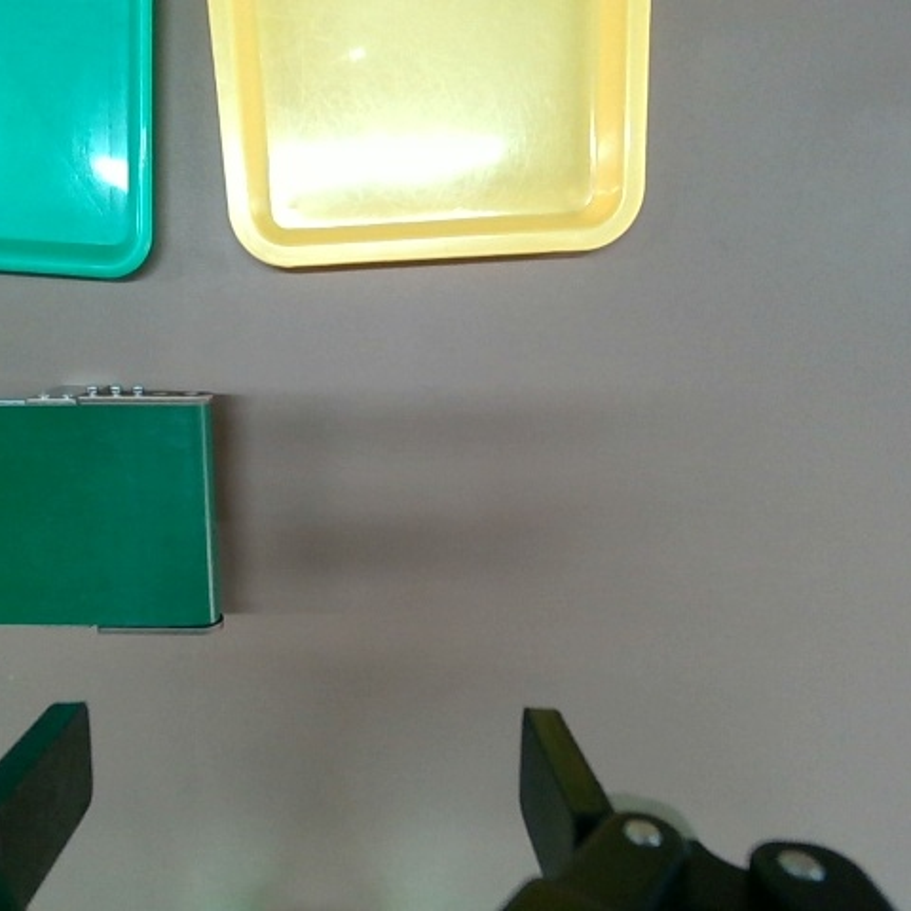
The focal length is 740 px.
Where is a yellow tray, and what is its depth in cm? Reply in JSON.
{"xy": [397, 128], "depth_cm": 47.8}
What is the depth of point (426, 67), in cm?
46.9
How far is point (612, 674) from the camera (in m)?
0.571
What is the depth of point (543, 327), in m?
0.509
